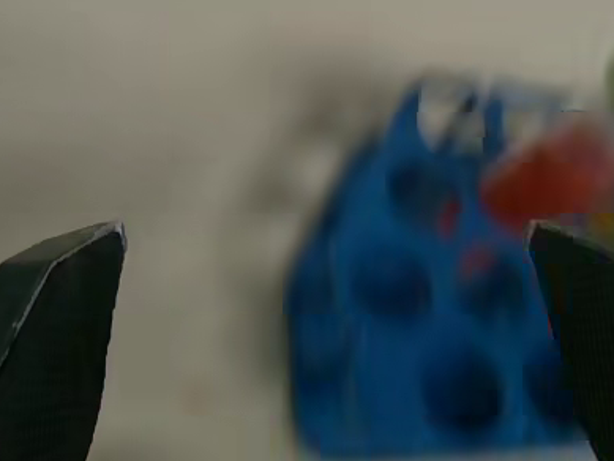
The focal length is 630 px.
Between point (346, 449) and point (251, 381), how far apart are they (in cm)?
3.9

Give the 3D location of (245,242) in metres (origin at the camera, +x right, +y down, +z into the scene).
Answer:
(-0.024, 0.004, 0.236)

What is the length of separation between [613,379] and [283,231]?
0.562ft

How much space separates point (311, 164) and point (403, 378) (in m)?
0.100

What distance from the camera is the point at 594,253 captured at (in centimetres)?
8.5

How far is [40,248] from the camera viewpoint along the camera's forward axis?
8.1cm

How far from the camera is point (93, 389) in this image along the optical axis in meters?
0.086

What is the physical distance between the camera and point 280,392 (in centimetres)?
21.7

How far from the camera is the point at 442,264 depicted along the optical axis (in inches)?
8.85

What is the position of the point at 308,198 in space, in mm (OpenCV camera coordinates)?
(0, -14, 256)

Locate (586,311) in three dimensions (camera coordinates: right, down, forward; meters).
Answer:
(0.038, 0.011, 0.088)

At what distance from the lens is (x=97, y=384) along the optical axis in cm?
8.8

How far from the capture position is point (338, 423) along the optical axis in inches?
7.90

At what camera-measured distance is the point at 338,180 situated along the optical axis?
0.259 m

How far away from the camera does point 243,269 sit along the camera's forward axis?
0.231m
